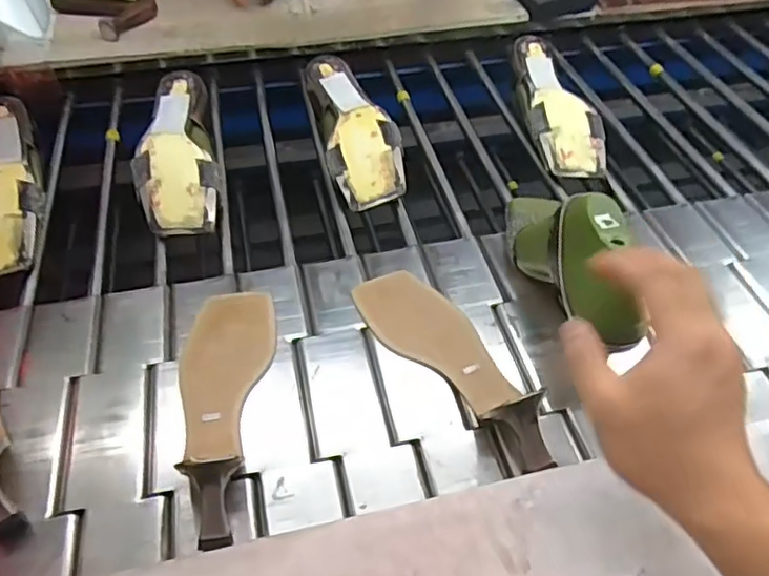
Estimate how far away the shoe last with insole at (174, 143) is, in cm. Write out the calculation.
Edges: (164, 75), (188, 235)
Actual span: about 18.3 cm
Span in the image = sqrt((188 - 164)^2 + (235 - 75)^2) = 162 px
Focal length: about 660 px
Distance = focal length * actual span / span in the image = 660 * 18.3 / 162 = 74.6 cm
